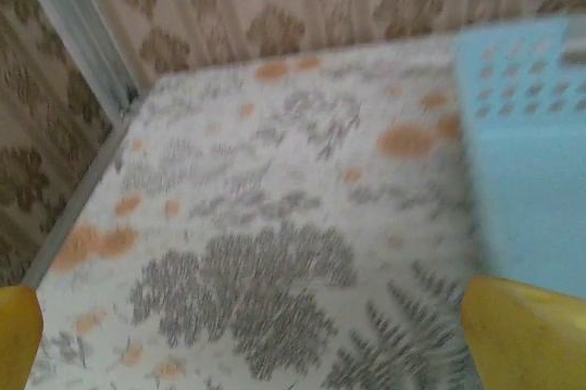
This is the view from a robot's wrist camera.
the blue basket at (522,90) approach depth from the fingertips (metres) = 0.20
fingertip-to-blue basket at (522,90) lateral offset (metres; positive means left) = -0.19
